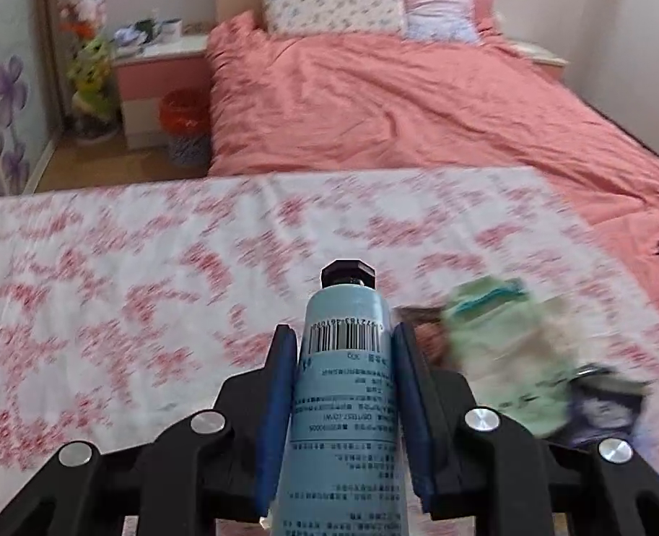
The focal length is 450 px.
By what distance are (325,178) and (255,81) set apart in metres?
1.006

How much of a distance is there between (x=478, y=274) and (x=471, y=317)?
0.277 feet

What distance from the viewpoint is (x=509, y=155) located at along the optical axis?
3.684ft

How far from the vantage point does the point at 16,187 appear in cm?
148.7

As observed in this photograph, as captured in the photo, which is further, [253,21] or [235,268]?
[253,21]

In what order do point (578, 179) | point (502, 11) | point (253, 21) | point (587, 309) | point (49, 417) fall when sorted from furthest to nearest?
point (502, 11) > point (253, 21) > point (578, 179) > point (587, 309) > point (49, 417)

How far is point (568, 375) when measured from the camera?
0.769ft

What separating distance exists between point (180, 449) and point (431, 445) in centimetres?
4.5

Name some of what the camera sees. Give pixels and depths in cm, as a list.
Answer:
- floral tablecloth [22, 334]: 28.0 cm
- light blue tube [340, 450]: 9.1 cm

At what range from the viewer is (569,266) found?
0.384 metres

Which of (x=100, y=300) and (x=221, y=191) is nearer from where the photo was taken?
(x=100, y=300)

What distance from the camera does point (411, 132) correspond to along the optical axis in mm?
1167

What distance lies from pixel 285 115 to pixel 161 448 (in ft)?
3.912

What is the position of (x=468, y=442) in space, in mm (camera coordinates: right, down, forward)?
(25, 33, 75)

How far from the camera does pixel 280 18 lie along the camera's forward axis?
5.618ft

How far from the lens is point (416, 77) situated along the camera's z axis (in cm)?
152.9

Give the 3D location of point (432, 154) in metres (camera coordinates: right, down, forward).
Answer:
(0.262, -0.286, 1.083)

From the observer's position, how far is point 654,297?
713mm
